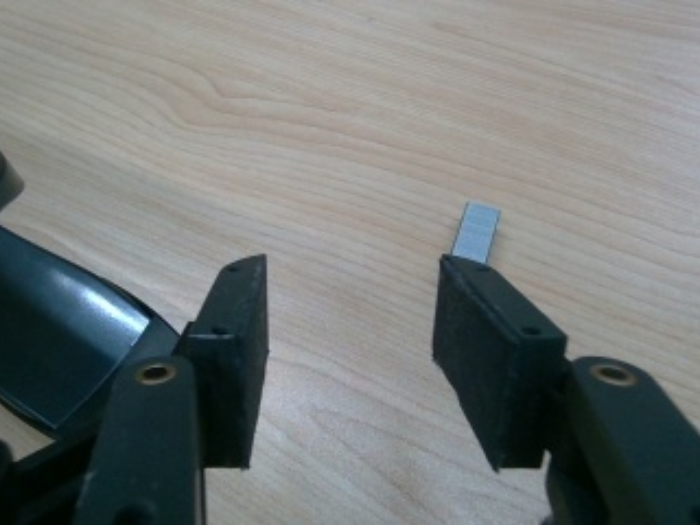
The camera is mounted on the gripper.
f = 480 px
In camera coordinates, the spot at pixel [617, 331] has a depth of seventeen centimetres.
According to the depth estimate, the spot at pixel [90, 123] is twenty-three centimetres from the camera.
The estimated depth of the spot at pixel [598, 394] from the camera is seven centimetres.
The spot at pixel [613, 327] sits seventeen centimetres from the camera.
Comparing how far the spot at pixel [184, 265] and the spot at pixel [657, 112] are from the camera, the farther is the spot at pixel [657, 112].
